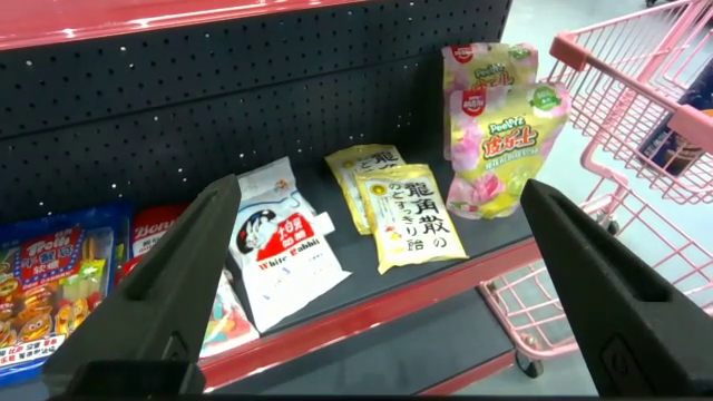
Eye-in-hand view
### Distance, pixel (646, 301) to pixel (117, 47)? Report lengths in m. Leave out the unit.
0.532

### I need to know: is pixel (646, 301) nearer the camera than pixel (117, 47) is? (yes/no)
Yes

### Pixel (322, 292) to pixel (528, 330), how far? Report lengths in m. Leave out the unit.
0.650

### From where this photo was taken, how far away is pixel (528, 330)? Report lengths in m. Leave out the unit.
0.894

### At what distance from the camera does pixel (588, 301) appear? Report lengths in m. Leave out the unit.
0.092

